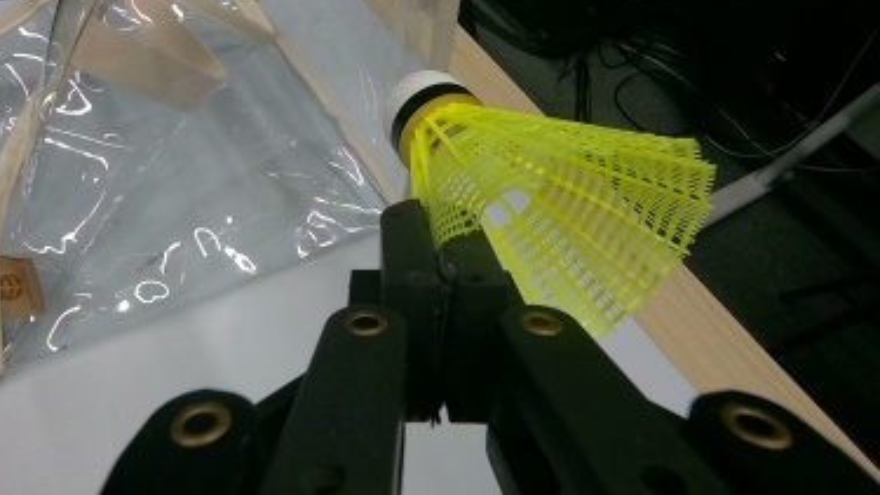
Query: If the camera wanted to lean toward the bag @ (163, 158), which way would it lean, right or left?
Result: left
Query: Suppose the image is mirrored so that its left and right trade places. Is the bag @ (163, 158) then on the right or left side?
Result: right
